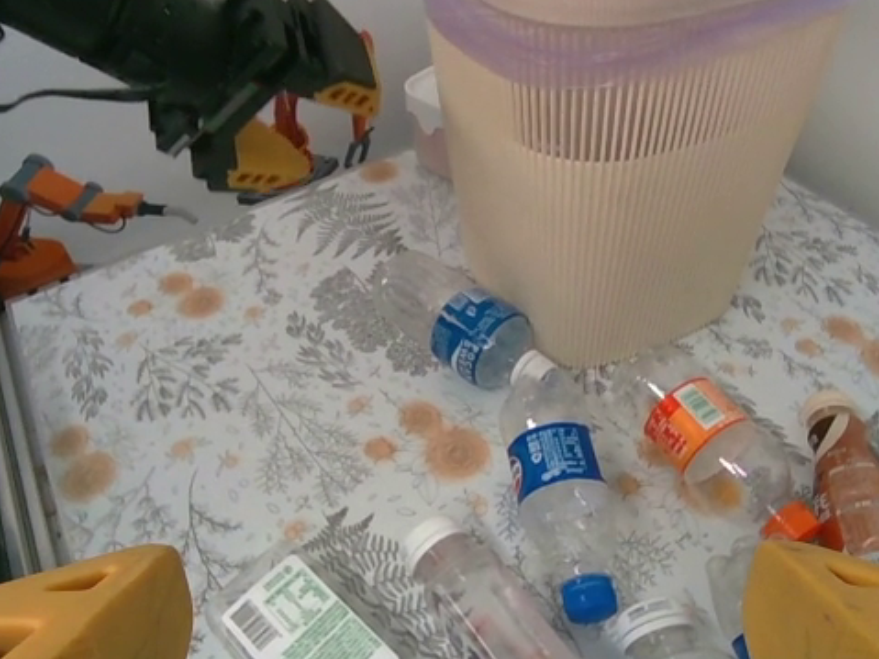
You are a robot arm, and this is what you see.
Q1. I'm curious how wide the orange label at pixel (x=696, y=424) is. Answer in centimeters. No need to be exact. Reply in plain English.
A1. To fit around the orange label at pixel (x=696, y=424), the fingers should spread 5 centimetres.

Q2. Compare the depth of the white bar-code label at pixel (x=305, y=630) and the orange label at pixel (x=696, y=424); which is closer to the camera? Reply in plain English.
A2. Of the two, the white bar-code label at pixel (x=305, y=630) and the orange label at pixel (x=696, y=424), the one nearest the camera is the white bar-code label.

Q3. I'd like to know the distance between the brown bottle at pixel (x=854, y=492) and the white bar-code label at pixel (x=305, y=630). Answer in centimeters. No need to be exact. Reply in plain English.
A3. The vector from the brown bottle to the white bar-code label at pixel (x=305, y=630) has a length of 32 centimetres.

